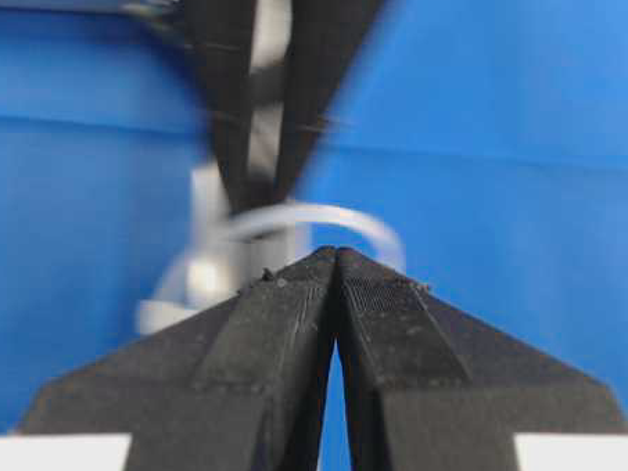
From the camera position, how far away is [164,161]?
0.29 m

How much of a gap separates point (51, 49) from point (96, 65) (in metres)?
0.02

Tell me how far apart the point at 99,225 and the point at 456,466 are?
0.22 m

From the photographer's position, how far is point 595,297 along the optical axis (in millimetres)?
283

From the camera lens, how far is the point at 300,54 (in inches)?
7.19

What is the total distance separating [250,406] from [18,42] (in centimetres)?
27.3

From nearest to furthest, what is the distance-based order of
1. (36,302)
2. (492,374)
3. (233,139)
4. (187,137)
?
(492,374), (233,139), (36,302), (187,137)

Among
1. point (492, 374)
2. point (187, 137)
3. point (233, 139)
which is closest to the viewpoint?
point (492, 374)

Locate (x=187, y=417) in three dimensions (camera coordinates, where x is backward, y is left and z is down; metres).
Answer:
(-0.071, 0.010, 0.015)

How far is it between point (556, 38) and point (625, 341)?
14.2 cm

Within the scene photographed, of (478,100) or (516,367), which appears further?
(478,100)

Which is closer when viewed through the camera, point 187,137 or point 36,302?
point 36,302

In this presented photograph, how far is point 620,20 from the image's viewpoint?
373 millimetres

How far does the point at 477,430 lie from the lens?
0.07m

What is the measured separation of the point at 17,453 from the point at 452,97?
0.28 meters

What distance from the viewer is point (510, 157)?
315mm

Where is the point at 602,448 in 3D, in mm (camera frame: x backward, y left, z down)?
(-66, -22, 16)

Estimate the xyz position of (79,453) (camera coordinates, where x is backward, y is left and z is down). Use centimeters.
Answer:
(-6.7, 1.8, 1.7)

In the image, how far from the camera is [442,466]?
0.07m

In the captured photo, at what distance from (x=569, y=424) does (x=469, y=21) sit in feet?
1.01

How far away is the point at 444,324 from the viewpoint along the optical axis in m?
0.10

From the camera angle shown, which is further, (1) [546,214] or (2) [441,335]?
(1) [546,214]

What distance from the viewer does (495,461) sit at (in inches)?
2.59
